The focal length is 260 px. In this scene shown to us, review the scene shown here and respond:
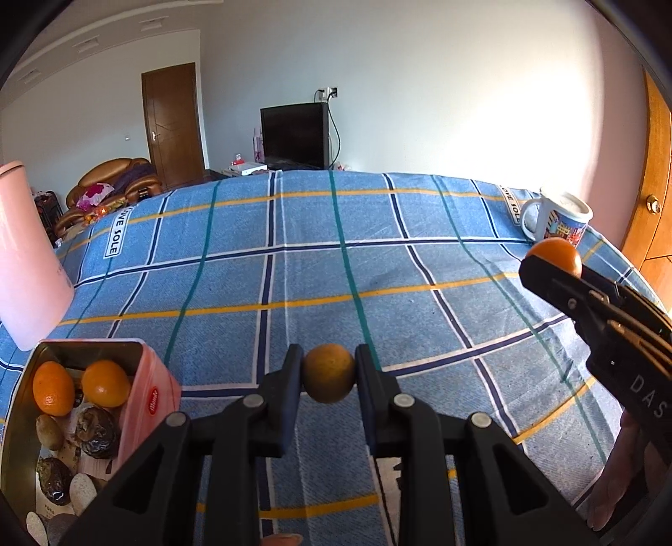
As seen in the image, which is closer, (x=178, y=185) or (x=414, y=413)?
(x=414, y=413)

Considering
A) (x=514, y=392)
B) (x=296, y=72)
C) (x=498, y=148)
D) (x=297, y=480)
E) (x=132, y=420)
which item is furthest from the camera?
(x=296, y=72)

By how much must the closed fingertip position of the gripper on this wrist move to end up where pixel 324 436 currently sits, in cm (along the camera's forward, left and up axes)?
(-0.2, 0.2, -5.0)

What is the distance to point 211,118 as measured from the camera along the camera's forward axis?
2.878 metres

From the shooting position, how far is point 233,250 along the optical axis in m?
0.266

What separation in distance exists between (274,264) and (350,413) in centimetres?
16.7

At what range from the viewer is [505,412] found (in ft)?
0.421

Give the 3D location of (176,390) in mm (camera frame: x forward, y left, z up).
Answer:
(139, 102, -69)

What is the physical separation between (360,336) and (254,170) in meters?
2.008

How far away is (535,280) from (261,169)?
2.088 m

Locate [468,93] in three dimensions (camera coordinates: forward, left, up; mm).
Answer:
(755, -612, 851)

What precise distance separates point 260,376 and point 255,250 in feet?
0.485

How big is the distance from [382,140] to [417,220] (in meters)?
1.194

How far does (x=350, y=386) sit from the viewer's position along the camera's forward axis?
10.2 cm

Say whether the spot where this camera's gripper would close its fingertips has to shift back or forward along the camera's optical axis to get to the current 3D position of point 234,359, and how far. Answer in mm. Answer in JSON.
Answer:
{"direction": "forward", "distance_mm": 38}

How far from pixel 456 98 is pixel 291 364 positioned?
1.277m

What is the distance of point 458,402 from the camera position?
0.460 feet

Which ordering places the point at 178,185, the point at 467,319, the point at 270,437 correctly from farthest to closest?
the point at 178,185 → the point at 467,319 → the point at 270,437

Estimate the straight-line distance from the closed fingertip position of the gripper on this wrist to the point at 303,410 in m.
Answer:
0.044

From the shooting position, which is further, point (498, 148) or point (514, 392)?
point (498, 148)

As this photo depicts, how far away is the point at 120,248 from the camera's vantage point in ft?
0.855

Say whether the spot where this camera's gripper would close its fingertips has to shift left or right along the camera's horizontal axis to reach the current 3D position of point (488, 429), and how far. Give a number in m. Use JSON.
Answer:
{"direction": "right", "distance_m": 0.047}

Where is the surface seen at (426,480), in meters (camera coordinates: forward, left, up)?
(0.043, -0.022, -0.044)

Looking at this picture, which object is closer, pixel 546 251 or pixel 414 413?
pixel 414 413

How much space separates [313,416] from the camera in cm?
13.9

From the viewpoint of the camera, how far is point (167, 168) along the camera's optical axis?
3.186 m

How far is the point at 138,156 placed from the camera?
2.688 meters
